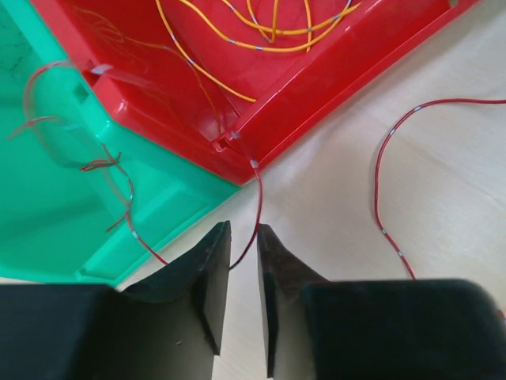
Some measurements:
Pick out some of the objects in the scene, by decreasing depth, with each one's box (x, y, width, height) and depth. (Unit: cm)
green plastic bin: [0, 0, 239, 285], 19.1 cm
yellow wire: [221, 0, 139, 36], 13.4 cm
red plastic bin: [31, 0, 449, 184], 11.9 cm

